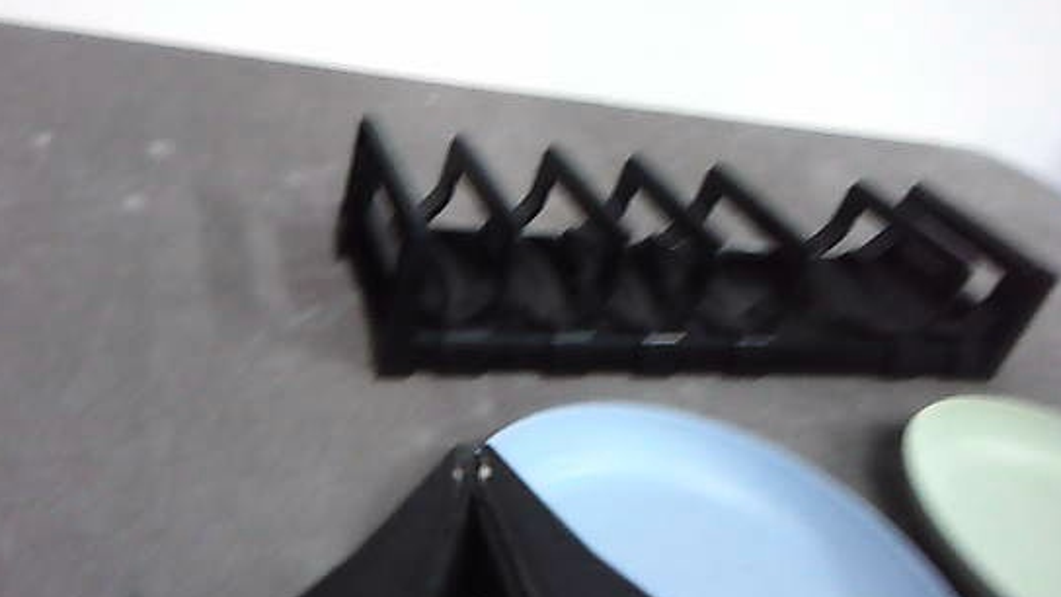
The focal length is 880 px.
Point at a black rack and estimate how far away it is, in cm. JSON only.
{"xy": [931, 299], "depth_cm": 53.3}
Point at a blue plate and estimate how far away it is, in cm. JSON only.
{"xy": [736, 533], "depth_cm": 36.8}
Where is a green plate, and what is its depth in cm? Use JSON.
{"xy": [991, 465], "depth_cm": 46.4}
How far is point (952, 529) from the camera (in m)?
0.38
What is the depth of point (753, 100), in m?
0.92
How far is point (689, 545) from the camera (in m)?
0.36
